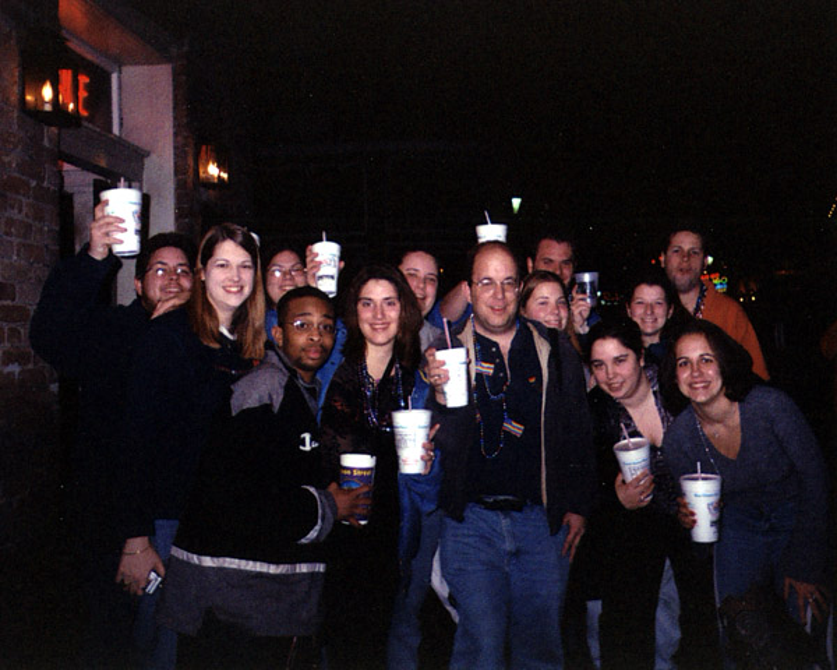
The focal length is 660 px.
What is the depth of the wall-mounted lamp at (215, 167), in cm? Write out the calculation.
Edge pixels: (208, 144), (208, 185)
Real size ≈ 38.0 cm
Size in the image = 185 - 144 = 41 px
Distance = focal length · real size / size in the image = 660 · 38.0 / 41 = 611.7 cm
